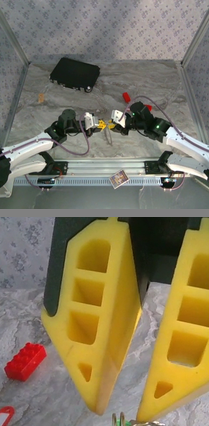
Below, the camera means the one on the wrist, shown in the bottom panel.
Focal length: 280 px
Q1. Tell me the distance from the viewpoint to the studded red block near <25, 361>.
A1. 40.9 cm.

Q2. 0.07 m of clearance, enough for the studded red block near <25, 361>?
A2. Yep.

